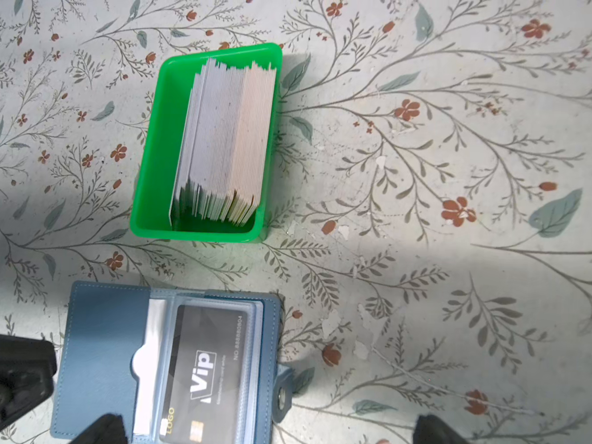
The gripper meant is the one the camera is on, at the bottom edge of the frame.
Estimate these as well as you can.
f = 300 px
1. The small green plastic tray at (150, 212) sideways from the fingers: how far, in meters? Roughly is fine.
Probably 0.08 meters to the left.
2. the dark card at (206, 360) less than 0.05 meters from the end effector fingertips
no
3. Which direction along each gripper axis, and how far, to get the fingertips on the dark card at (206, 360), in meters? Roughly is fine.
Go 0.04 meters to the left, 0.06 meters down and 0.09 meters forward.
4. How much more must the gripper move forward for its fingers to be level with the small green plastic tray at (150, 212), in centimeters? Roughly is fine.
Still 14 centimeters.
